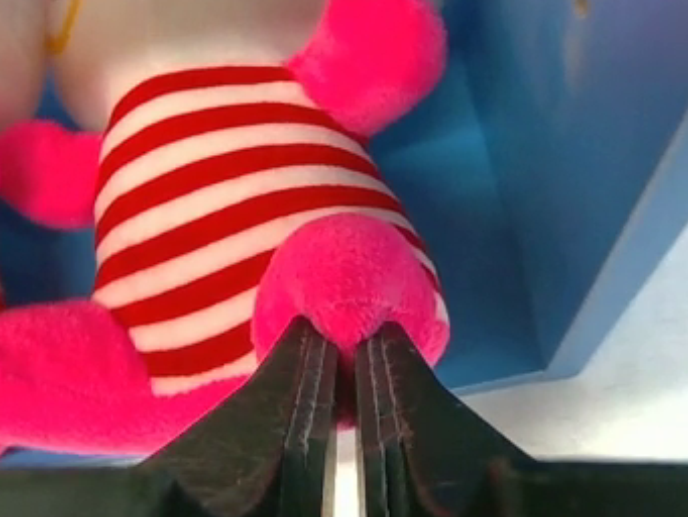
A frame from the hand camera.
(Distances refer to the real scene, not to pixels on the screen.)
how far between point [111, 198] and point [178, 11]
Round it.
5 centimeters

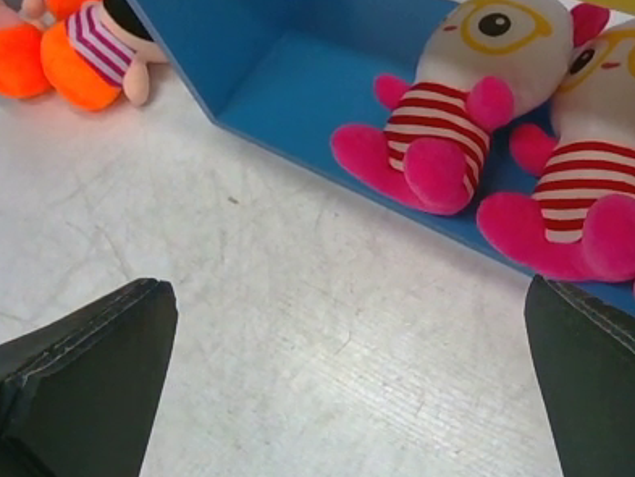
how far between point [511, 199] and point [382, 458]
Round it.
18 centimeters

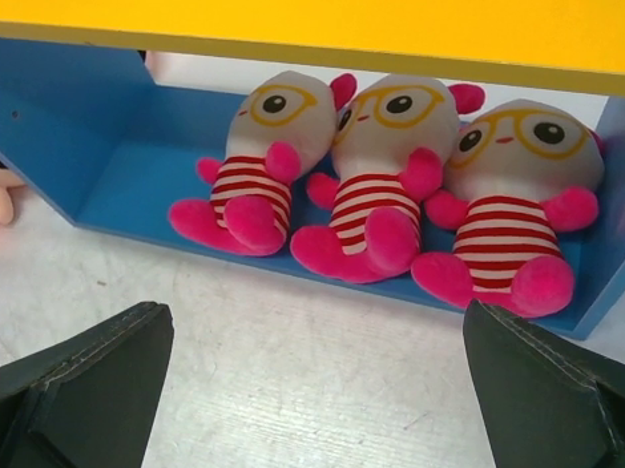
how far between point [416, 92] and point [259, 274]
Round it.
21 centimeters

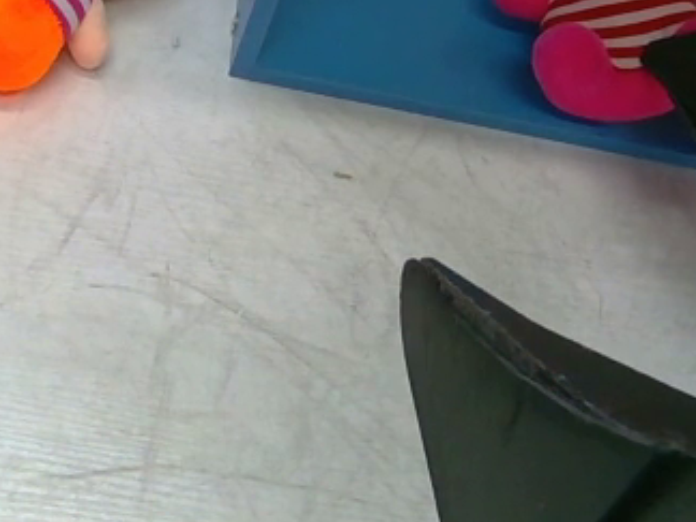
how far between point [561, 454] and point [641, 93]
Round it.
44 centimeters

